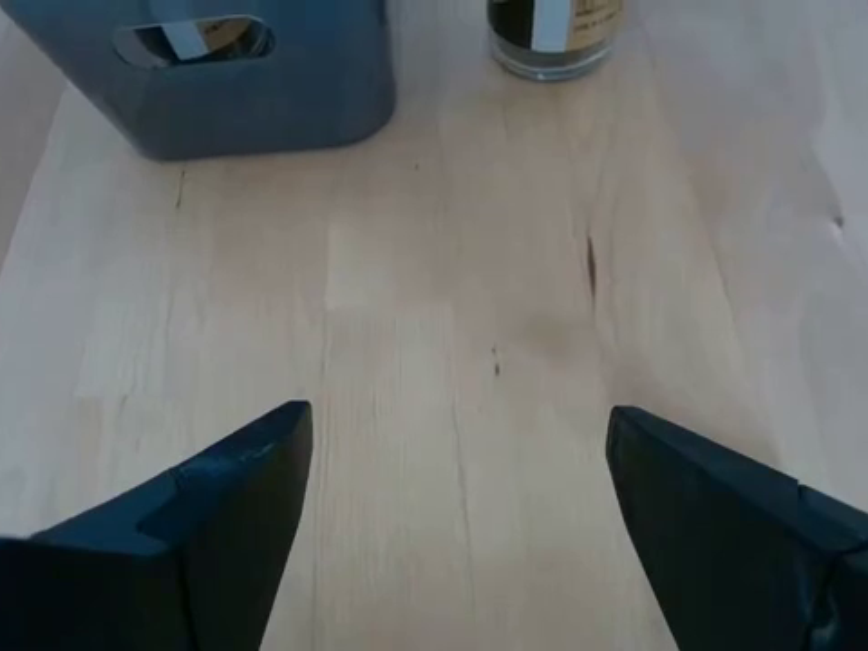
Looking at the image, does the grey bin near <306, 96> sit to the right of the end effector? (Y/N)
N
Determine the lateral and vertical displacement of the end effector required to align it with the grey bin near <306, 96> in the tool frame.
4.5 centimeters left and 6.4 centimeters up.
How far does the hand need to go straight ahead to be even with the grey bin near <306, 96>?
13.9 centimeters.
